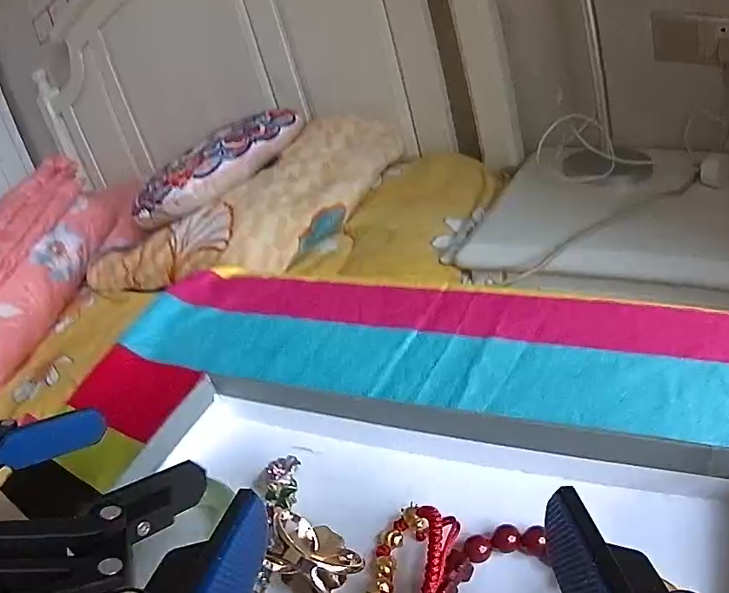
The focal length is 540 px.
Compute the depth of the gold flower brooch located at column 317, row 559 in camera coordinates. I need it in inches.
7.6 in
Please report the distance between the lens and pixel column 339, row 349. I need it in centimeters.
33.5 cm
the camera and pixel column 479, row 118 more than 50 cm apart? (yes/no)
Yes
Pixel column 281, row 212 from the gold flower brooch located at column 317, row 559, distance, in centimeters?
69.3 cm
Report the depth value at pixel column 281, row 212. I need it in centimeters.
83.5 cm
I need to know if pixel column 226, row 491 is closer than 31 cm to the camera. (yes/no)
Yes
